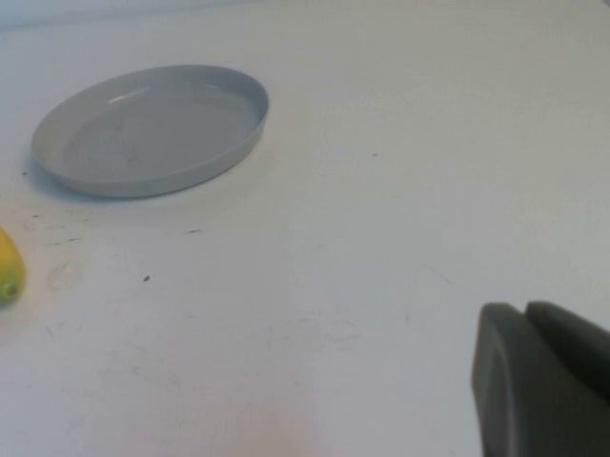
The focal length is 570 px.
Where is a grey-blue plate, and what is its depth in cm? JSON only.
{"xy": [152, 128], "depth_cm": 46.0}
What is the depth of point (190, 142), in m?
0.441
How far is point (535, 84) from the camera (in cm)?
49.2
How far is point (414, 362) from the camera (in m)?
0.282
